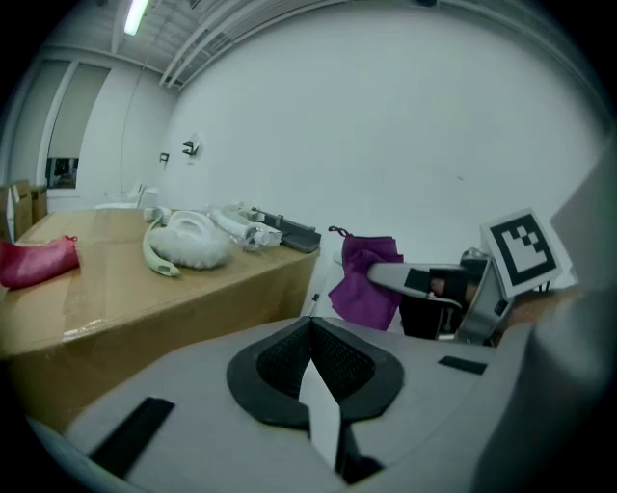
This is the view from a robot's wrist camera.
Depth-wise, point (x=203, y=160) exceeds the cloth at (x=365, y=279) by 71.5cm.
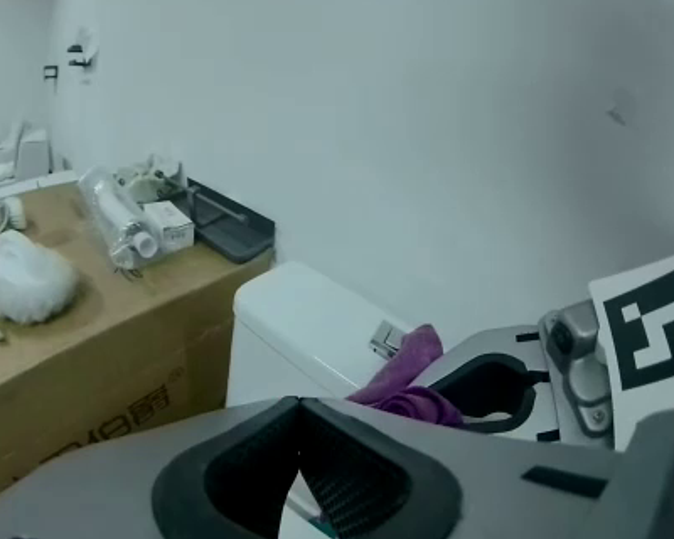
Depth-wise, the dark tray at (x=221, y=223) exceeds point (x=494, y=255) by 16.1cm.
